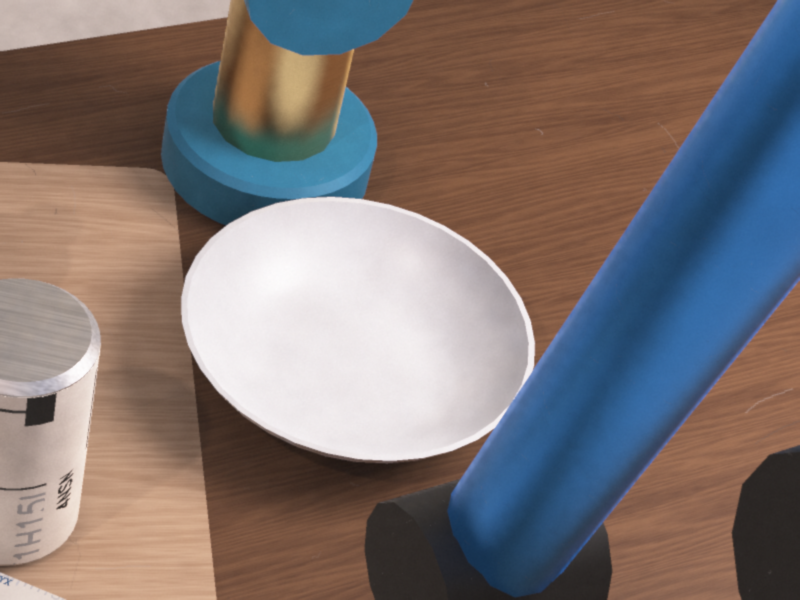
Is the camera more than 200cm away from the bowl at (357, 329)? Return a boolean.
false
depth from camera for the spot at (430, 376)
~103.7cm
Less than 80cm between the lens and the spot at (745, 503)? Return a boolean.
true
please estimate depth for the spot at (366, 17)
~100.4cm
